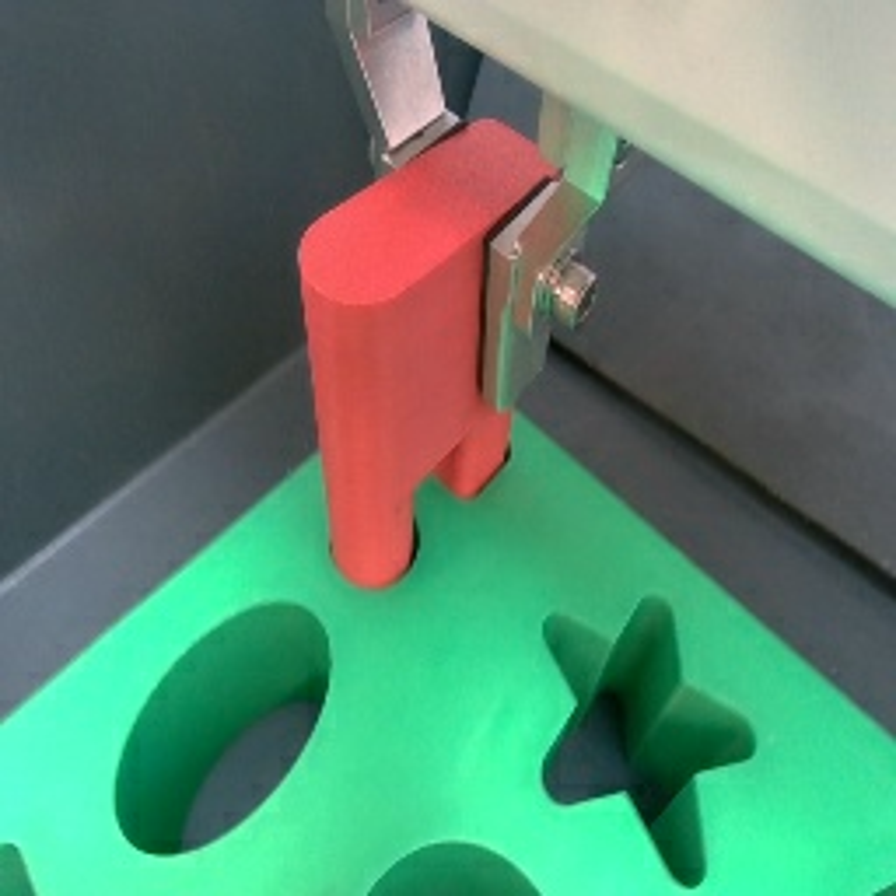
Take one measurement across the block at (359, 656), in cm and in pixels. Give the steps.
Actual span ≈ 19.4 cm
Edge pixels: (82, 656), (796, 656)
Span in pixels = 796 - 82 = 714 px
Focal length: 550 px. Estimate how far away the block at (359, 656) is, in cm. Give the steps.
Distance from the camera = focal length · actual span / span in pixels = 550 · 19.4 / 714 = 14.9 cm
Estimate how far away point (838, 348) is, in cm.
22.8
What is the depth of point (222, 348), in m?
0.25
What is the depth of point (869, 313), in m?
0.22
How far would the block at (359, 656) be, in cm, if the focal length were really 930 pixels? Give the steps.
Distance from the camera = focal length · actual span / span in pixels = 930 · 19.4 / 714 = 25.3 cm
